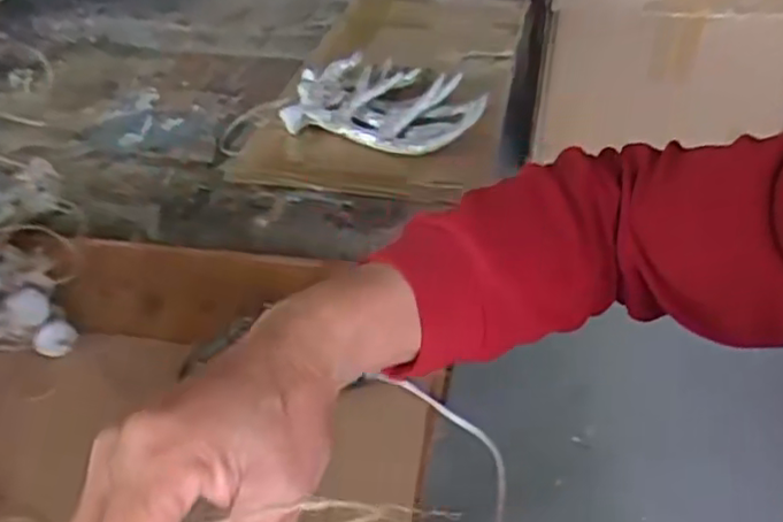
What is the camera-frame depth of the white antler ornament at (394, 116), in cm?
89.2
